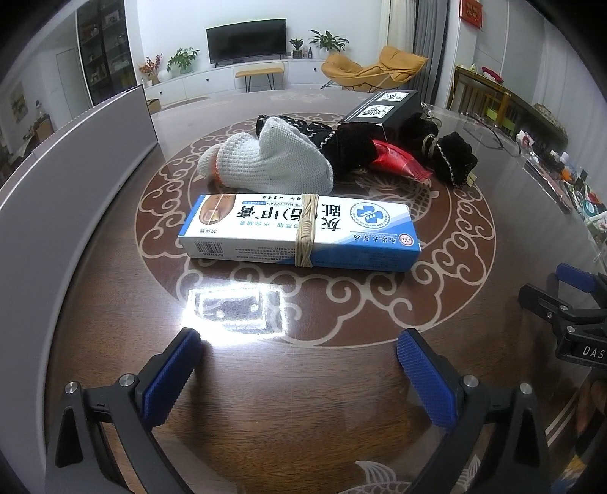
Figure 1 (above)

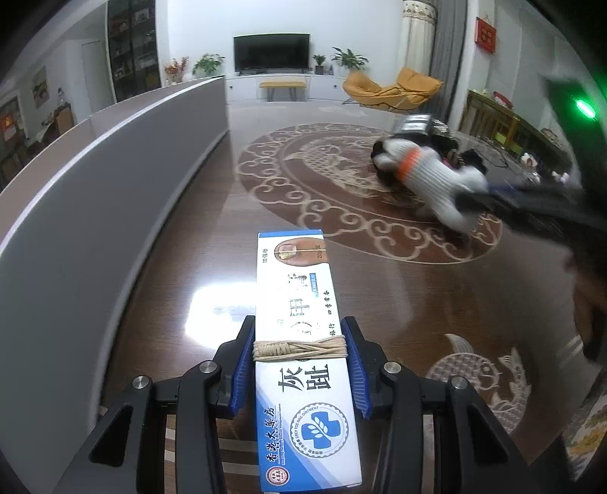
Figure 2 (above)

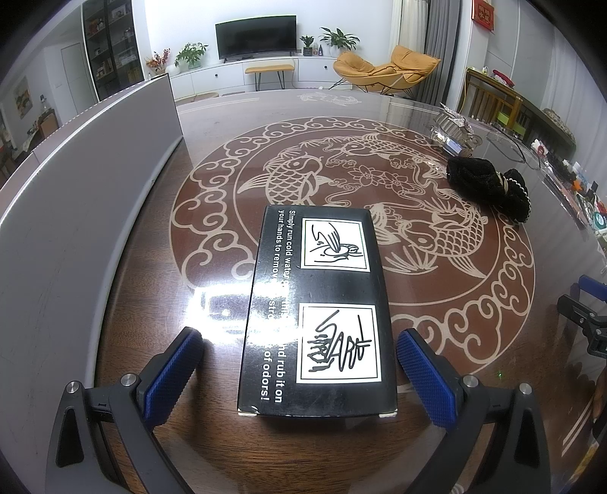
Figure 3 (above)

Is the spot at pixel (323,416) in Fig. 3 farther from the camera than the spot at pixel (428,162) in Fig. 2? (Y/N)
N
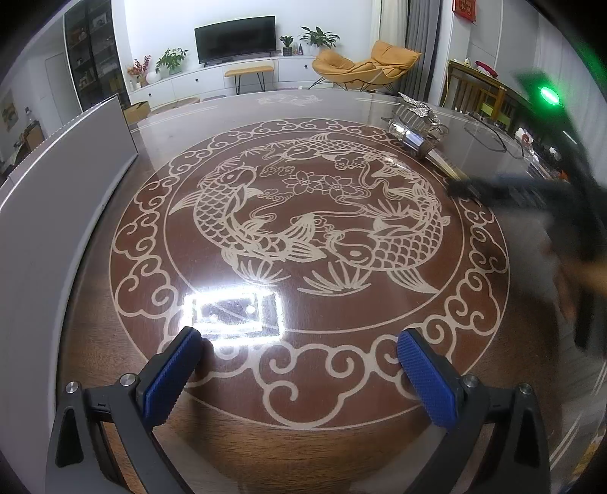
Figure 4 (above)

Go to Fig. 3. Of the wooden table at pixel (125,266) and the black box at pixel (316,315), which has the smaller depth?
the black box
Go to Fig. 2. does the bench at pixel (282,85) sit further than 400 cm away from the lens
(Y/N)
N
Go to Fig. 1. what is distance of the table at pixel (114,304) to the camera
around 12.7 cm
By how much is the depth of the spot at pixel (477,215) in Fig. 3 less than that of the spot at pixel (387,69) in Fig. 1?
119.8 cm
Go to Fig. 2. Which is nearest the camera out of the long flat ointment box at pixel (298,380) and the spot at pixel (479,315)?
the long flat ointment box at pixel (298,380)
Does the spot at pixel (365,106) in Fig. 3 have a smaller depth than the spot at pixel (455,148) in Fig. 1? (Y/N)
N
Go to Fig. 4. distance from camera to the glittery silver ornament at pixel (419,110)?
around 21.4 cm
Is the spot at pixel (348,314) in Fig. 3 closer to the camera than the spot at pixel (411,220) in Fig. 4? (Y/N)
Y
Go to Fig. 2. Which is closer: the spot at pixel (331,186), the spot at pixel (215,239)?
the spot at pixel (215,239)
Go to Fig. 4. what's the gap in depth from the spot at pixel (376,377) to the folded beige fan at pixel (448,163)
around 10.2 cm
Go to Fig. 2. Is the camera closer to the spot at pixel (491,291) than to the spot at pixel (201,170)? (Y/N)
Y
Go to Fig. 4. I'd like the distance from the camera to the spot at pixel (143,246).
around 15.6 cm
